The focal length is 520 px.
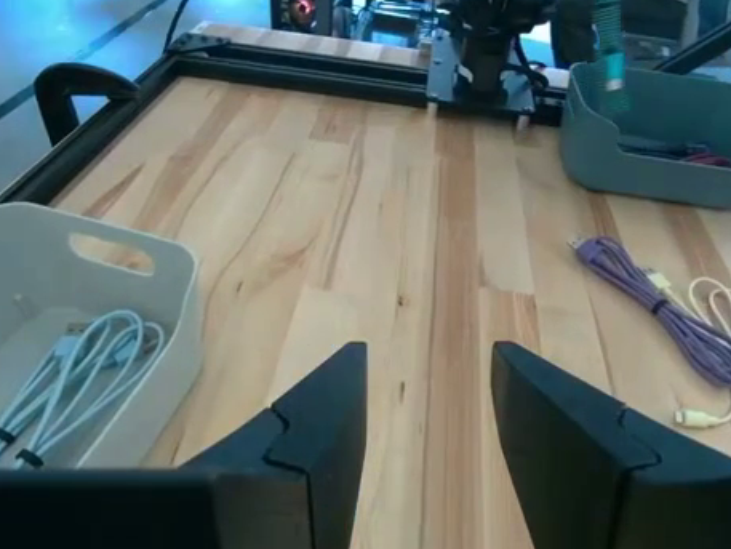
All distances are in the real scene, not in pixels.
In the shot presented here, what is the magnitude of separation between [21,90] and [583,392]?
3.104 metres

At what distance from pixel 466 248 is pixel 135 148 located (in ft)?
1.108

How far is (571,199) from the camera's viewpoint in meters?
0.502

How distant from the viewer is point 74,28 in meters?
3.121

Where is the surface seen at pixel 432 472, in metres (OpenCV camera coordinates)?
(0.038, 0.112, 0.289)

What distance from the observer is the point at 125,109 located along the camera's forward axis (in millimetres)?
546

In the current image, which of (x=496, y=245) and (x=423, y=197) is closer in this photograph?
(x=496, y=245)

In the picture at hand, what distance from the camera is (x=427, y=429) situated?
12.14 inches

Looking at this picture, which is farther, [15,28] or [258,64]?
[15,28]

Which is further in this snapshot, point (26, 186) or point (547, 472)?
point (26, 186)

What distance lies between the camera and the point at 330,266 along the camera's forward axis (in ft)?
1.344

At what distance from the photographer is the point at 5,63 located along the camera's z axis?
8.955ft

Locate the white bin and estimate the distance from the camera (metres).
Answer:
[31, 346], 0.334 metres

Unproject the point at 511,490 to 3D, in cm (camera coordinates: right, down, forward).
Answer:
(8.1, 12.0, 28.3)

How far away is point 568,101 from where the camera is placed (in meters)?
0.524

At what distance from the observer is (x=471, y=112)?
0.611 meters

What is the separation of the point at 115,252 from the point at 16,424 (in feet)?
0.424

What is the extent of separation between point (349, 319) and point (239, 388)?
0.090 meters
